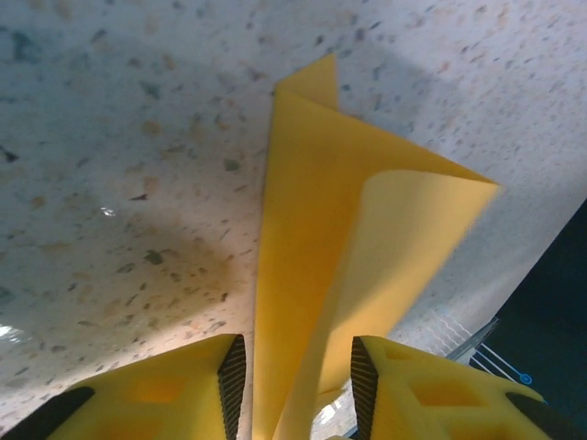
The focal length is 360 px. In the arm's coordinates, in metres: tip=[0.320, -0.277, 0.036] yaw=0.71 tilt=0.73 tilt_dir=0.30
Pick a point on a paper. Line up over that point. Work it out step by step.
Paper: at (321, 229)
Where the gripper would land: (249, 293)
Gap right in the image ≈ 0.017 m
Gap up in the image ≈ 0.023 m
Image right, in the arm's axes = (cos(yaw), sin(yaw)) = (cos(0.71), sin(0.71)) = (0.758, 0.652)
Image up, in the arm's axes = (-sin(yaw), cos(yaw)) = (-0.652, 0.758)
Move = gap right * image right + gap up * image up = 0.017 * (0.758, 0.652) + 0.023 * (-0.652, 0.758) = (-0.002, 0.029) m
New position = tip + move = (0.320, -0.277) + (-0.002, 0.029) = (0.318, -0.248) m
Distance to move = sqrt((-0.002)^2 + 0.029^2) = 0.029 m
Lined up to begin with (within 0.02 m)? 0.029 >= 0.02, so no
